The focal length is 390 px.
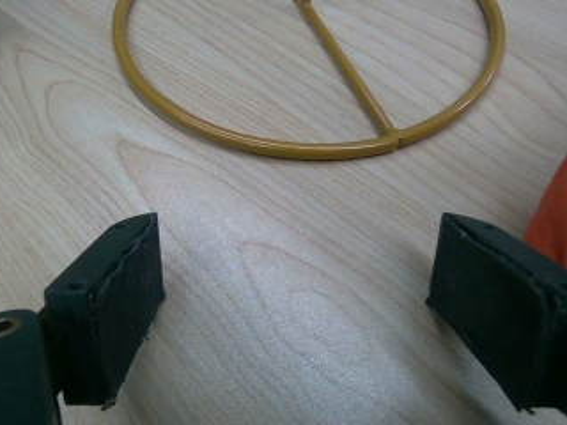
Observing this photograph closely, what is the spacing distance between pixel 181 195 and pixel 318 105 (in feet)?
0.191

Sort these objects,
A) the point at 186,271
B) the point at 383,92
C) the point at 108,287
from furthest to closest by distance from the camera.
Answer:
the point at 383,92, the point at 186,271, the point at 108,287

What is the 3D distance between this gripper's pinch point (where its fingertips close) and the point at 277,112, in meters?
0.047

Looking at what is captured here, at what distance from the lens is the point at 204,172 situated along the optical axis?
12.1cm

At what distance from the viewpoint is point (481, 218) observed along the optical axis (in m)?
0.116

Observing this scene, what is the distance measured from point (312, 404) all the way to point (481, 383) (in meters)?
0.041

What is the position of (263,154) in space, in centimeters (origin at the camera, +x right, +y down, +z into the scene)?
(-0.7, -1.9, 12.4)

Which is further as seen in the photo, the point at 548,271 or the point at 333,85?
the point at 333,85

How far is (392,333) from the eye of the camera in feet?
0.323

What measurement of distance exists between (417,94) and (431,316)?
8.1 centimetres

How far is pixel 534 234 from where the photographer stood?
9.1 cm

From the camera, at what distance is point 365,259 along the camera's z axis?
10.8cm

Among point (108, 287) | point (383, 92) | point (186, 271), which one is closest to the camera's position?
point (108, 287)

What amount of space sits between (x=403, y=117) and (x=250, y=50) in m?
0.065

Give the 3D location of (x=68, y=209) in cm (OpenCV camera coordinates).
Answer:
(-6.5, -0.1, 11.3)

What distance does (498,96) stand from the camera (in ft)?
0.467

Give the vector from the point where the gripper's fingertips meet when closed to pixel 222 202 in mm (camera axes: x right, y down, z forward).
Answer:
(-21, -9, 3)

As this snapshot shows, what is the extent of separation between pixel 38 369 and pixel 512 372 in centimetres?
7.4

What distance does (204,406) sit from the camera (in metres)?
0.088

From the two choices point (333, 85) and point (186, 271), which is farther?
point (333, 85)

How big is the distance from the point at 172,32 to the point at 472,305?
14.7 cm

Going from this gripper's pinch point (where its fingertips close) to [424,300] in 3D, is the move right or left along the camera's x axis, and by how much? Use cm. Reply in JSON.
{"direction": "right", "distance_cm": 3.4}

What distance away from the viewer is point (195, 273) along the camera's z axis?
0.104 metres

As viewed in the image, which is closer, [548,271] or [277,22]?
[548,271]

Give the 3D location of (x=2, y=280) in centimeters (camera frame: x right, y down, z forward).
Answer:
(-7.7, 1.9, 10.1)

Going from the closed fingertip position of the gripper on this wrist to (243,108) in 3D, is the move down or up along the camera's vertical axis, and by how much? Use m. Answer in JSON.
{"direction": "up", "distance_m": 0.043}

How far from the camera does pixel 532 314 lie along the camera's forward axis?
0.063 metres
